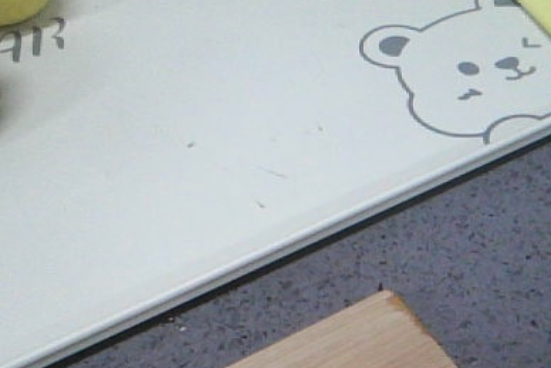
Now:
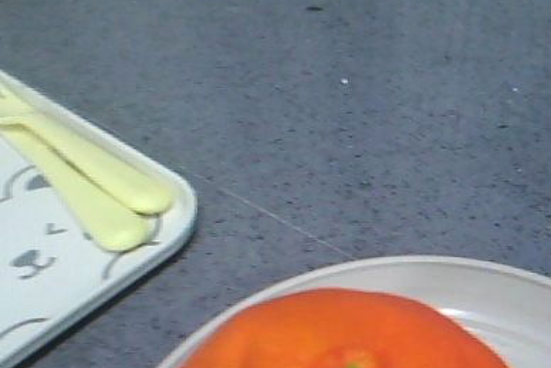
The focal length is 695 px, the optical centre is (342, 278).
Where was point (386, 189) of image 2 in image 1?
out of view
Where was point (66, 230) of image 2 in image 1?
[541, 46]
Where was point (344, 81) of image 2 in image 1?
out of view
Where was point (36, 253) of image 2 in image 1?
[516, 60]
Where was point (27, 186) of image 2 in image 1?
[496, 2]
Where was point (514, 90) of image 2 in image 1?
out of view
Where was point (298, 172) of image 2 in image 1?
out of view
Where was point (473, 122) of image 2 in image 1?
out of view
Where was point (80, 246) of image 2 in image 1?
out of view
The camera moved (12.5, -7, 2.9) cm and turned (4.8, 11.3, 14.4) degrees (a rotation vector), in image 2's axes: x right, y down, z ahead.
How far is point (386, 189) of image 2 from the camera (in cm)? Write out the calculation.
In image 1: out of view, so can't triangulate
Estimated depth ~ 33.2 cm
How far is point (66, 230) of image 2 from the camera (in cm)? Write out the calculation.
In image 1: (541, 46)
Lens distortion: small
Without the rotation = (541, 46) rotated by (-4.8, -11.3, -14.4) degrees = (344, 91)
Shift in x = 344 - 66 = 278 px
Pixels from centre = 344 - 342 = 2 px
Depth = (focal length * move right - pixels from centre * move ahead) / shift = (695 * 12.5 - 2 * 2.9) / 278 = (8687.5 - 5.8) / 278 = 8681.7 / 278 = 31.2 cm
